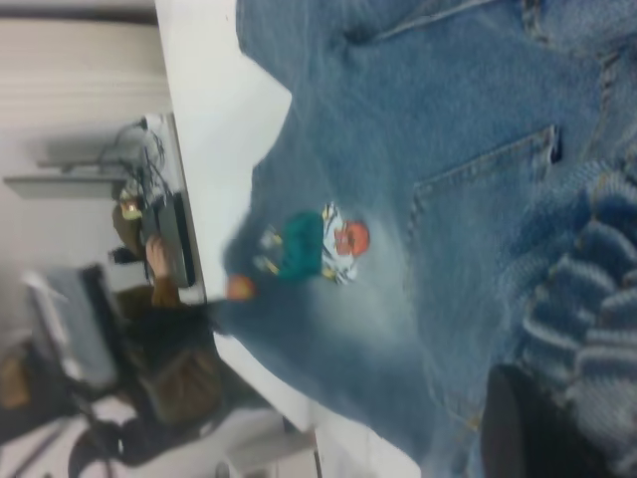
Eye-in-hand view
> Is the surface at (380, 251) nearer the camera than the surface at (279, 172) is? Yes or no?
Yes.
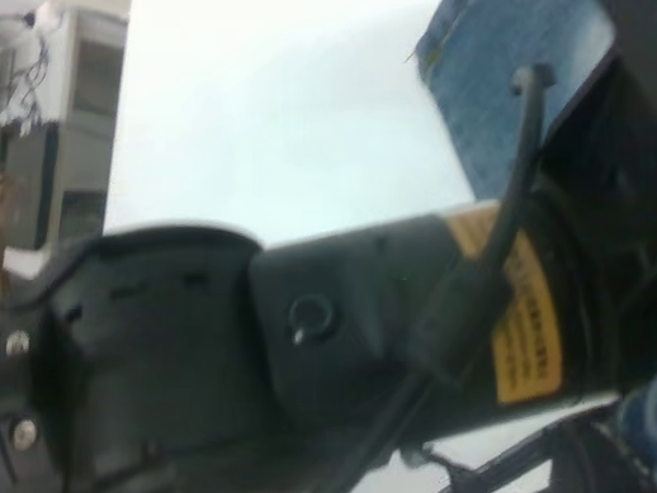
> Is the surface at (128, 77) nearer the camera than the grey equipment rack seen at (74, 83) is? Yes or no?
Yes.
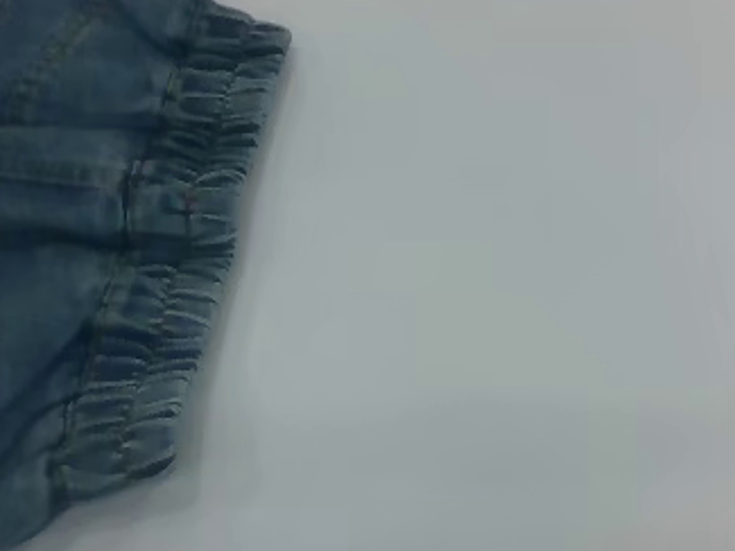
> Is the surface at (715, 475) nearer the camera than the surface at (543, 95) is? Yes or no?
Yes.
